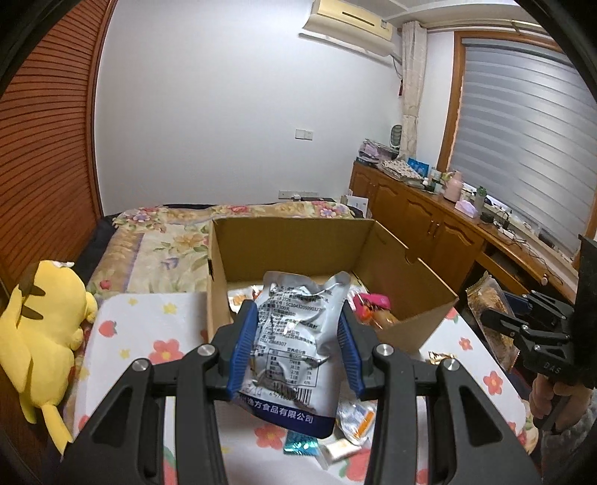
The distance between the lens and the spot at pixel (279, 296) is thirteen centimetres.
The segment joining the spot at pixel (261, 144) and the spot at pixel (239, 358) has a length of two hundred four centimetres.
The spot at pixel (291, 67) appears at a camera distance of one hundred fifty-two centimetres.
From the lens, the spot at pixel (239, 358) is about eight centimetres away.
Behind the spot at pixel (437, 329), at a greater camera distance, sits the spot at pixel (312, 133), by one hundred fifty-eight centimetres.
